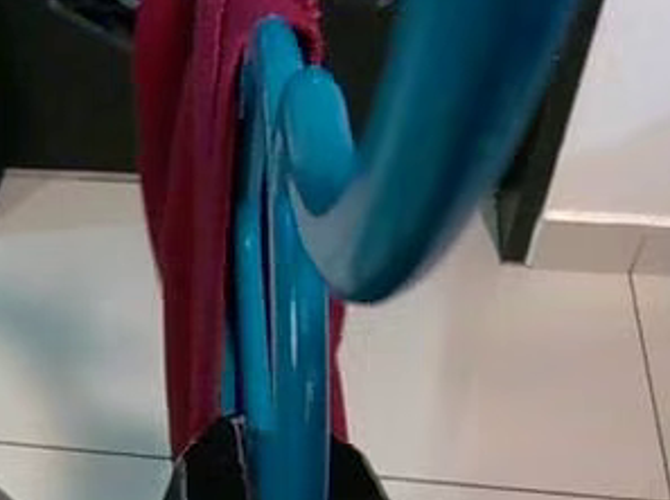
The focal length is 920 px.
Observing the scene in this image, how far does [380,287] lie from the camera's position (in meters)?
0.066

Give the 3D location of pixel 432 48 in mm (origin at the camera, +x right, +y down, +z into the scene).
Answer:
(6, -13, 63)

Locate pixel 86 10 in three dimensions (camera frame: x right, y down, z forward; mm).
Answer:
(-89, -86, 326)

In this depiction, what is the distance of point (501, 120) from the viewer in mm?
64

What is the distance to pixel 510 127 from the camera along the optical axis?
65 millimetres

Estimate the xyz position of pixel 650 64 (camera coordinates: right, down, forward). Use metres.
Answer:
(0.320, -0.190, 1.035)

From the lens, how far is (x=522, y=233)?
3.987ft

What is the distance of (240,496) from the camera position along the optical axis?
0.249 ft

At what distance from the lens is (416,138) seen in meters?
0.063

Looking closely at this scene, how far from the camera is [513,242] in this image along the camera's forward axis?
123.0cm

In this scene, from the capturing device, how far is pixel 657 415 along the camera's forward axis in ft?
3.720

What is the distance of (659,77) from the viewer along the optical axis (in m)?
1.045
